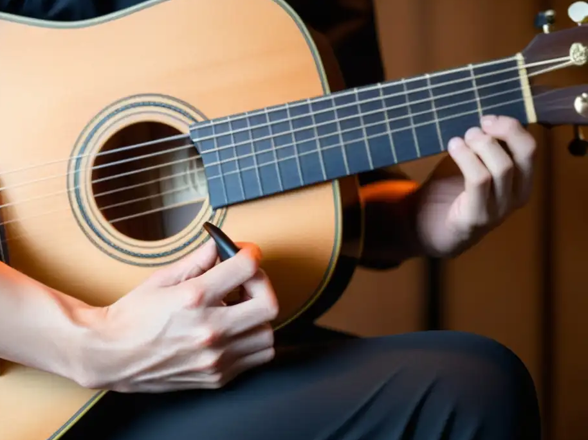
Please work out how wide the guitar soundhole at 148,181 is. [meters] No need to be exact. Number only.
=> 0.11
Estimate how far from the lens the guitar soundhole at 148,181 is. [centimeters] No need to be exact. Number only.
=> 84
